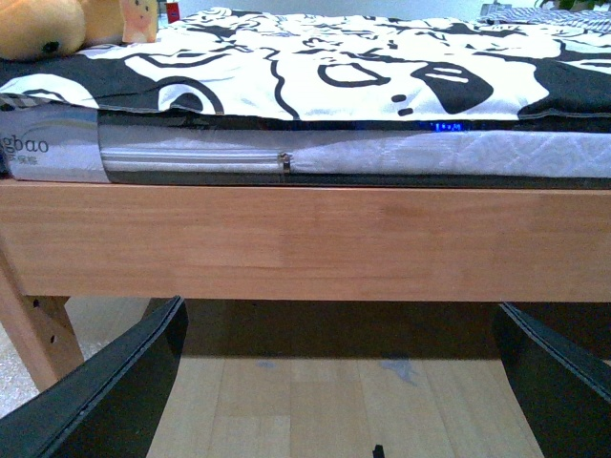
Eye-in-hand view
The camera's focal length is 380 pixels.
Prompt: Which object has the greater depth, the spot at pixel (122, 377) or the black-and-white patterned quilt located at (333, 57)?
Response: The black-and-white patterned quilt located at (333, 57)

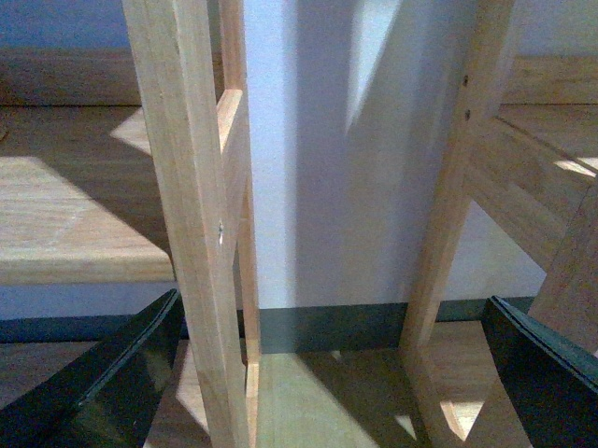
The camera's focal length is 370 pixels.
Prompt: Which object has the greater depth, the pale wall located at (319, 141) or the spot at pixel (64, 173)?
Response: The pale wall located at (319, 141)

